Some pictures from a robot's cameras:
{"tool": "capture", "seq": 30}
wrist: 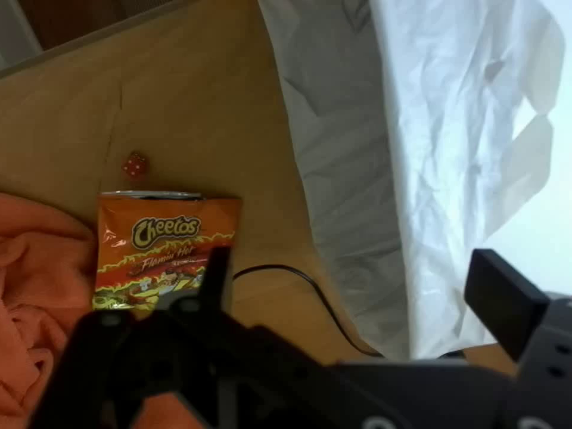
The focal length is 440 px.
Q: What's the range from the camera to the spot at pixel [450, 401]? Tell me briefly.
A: Somewhere near 0.086 meters.
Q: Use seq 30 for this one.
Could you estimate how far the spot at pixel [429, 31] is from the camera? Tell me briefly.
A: Estimated at 0.163 meters.
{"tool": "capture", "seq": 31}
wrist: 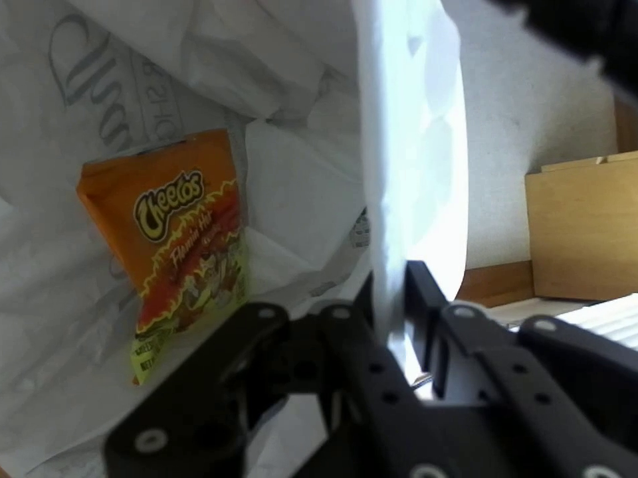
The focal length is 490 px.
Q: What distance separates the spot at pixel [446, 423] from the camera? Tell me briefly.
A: Around 0.090 meters.
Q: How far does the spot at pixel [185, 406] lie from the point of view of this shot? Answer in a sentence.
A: It's roughly 0.091 meters from the lens.
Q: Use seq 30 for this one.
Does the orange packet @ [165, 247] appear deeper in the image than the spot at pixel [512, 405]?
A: yes
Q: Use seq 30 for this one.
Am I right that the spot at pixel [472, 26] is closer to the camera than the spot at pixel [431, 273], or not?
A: yes
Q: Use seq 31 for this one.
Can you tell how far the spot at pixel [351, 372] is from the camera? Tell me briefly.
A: Approximately 0.098 meters.
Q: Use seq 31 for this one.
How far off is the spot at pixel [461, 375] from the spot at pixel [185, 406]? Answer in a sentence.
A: That's roughly 0.061 meters.
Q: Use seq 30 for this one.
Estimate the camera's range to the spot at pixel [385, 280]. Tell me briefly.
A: Roughly 0.325 meters.
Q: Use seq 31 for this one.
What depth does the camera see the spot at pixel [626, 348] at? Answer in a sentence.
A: I'd estimate 0.115 meters.
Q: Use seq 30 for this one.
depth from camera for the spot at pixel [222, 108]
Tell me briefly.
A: Somewhere near 0.363 meters.
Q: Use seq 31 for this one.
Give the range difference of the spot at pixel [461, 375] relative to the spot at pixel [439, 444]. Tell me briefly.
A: Looks like 0.036 meters.
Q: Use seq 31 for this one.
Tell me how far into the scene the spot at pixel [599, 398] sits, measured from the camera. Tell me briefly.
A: Close to 0.109 meters.
